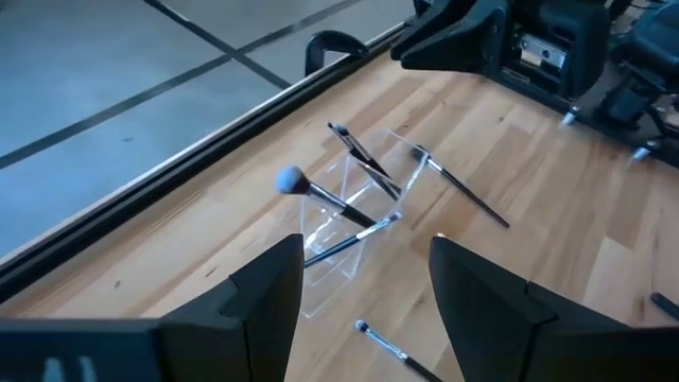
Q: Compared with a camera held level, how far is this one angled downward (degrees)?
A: Roughly 52 deg
